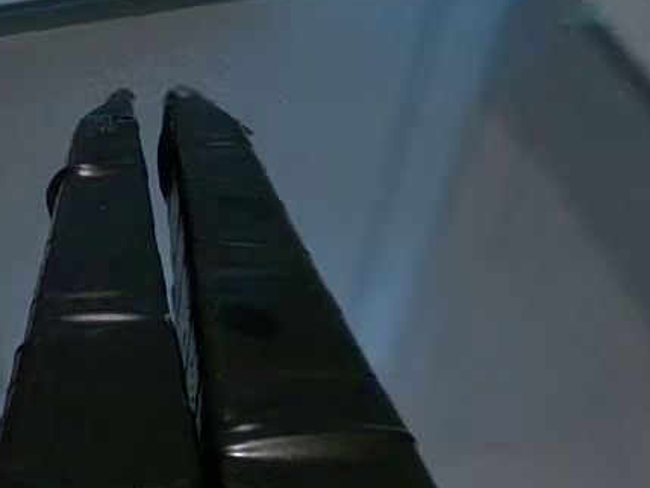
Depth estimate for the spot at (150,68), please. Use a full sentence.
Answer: Relative to the camera, the spot at (150,68) sits at a depth of 0.580 m.
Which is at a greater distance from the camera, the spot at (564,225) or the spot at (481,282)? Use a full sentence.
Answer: Of the spot at (564,225) and the spot at (481,282), the one with the larger depth is the spot at (481,282).
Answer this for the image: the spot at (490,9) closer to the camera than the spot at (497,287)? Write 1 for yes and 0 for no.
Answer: 1
